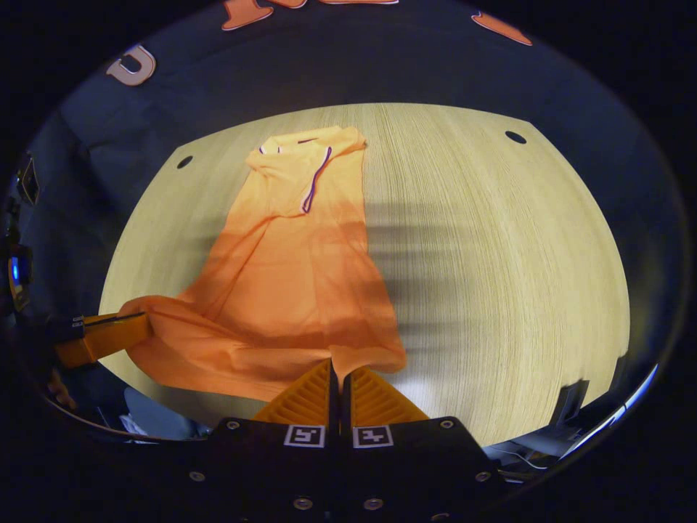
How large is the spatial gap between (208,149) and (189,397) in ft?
2.055

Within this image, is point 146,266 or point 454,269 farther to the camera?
point 146,266

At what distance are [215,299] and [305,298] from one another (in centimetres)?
11.1

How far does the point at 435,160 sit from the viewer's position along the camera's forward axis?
328 mm

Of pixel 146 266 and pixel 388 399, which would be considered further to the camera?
pixel 146 266

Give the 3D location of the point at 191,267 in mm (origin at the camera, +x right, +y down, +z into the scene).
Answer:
(-230, 9, 287)

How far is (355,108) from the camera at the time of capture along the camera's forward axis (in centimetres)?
45.8

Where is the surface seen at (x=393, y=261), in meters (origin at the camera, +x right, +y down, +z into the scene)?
(0.050, 0.000, 0.253)

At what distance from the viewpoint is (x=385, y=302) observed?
0.230 metres

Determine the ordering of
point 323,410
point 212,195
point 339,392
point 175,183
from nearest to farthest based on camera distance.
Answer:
point 323,410, point 339,392, point 212,195, point 175,183

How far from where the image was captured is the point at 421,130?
38.1cm

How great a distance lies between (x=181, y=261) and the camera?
0.974 feet

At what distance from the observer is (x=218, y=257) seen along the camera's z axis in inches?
10.51

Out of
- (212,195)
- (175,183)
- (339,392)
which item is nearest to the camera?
(339,392)

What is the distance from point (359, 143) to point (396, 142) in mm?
79

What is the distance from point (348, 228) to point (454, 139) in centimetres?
31.2

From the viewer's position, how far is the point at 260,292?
245 mm

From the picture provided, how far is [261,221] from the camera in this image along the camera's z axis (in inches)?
11.33

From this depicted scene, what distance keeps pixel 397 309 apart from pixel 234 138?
59.1cm

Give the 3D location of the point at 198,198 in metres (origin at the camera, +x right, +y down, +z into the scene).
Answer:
(-0.284, -0.139, 0.365)

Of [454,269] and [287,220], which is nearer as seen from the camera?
[454,269]

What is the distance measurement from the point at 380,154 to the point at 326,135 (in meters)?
0.136

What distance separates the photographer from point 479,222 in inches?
10.30
